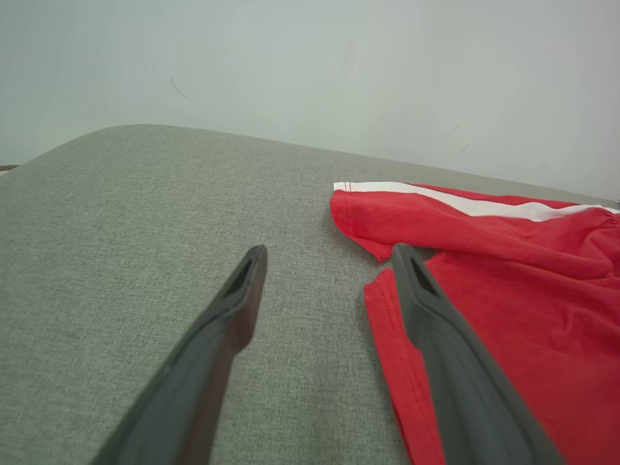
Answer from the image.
Is it the garment near (526, 291) or the spot at pixel (250, 31) that's farther from the camera?
Answer:
spot at pixel (250, 31)
Camera distance of the spot at pixel (43, 167)? Report lengths in centimeters. Just the number.
Answer:
31.9
What depth does the camera see the spot at pixel (68, 79) at? Report lengths in centimeters. Just the number.
Answer:
56.8
What's the range from the camera to the spot at pixel (561, 131)? Report lengths in centimeters. Just the number.
Answer:
57.8
How far is the spot at pixel (205, 79) from me, looking through this camera? Report lengths in centimeters. Just the number.
Answer:
56.4
From where this photo was taken, how far away is the spot at pixel (65, 379)? Report lengths in centimeters. Just the number.
Answer:
15.4
What is the distance between the garment near (526, 291) and the spot at pixel (43, 167), measured point to point? Report lengths in centimeters. Just the number.
Answer:
45.1
